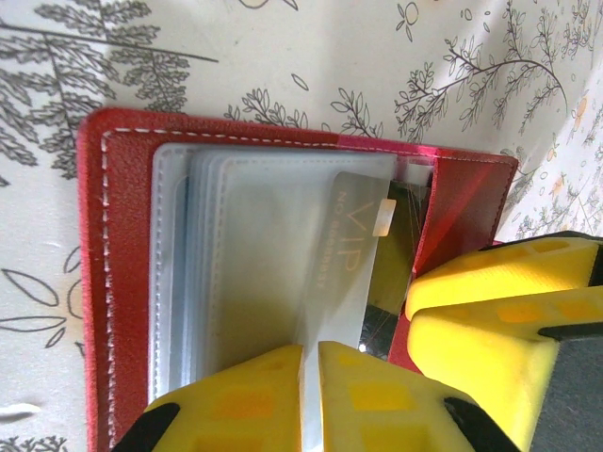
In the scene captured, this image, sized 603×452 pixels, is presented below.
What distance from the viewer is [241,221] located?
7.0 cm

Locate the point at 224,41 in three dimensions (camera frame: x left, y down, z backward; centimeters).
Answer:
(1.6, -3.6, -7.1)

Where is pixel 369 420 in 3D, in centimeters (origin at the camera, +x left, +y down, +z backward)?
(-1.0, 3.1, -5.8)

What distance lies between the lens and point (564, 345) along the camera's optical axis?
3.06 inches

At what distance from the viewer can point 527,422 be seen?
0.083 meters

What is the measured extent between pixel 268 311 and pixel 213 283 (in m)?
0.018

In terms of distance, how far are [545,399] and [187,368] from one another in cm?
7.9

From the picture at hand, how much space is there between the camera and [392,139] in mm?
113

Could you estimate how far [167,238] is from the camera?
0.226 feet

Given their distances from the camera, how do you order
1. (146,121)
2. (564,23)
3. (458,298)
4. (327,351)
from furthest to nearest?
(564,23)
(458,298)
(327,351)
(146,121)

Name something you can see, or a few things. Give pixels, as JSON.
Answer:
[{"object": "clear sleeves", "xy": [245, 235]}]

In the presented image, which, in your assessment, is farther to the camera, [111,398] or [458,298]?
[458,298]

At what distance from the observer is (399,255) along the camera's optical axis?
12.0 centimetres

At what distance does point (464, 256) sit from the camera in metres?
0.146

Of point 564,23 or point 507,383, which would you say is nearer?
point 507,383

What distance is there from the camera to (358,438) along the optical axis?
5.5 centimetres

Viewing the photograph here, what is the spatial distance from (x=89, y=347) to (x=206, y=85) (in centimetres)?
5.5

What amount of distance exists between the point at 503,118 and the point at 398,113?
0.250 feet
